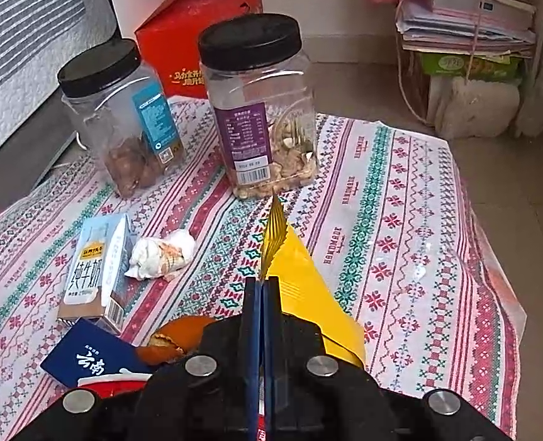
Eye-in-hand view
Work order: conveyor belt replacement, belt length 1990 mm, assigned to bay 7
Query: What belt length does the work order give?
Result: 1990 mm
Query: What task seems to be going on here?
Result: The gripper seems to be picking up or moving a yellow item on a cluttered table.
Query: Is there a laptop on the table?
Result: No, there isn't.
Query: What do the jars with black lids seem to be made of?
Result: They seem to be made of clear plastic.
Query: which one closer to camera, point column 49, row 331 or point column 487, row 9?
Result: point column 49, row 331
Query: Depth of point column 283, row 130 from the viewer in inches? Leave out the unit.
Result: 13.9
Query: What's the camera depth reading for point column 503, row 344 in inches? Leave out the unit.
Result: 10.3
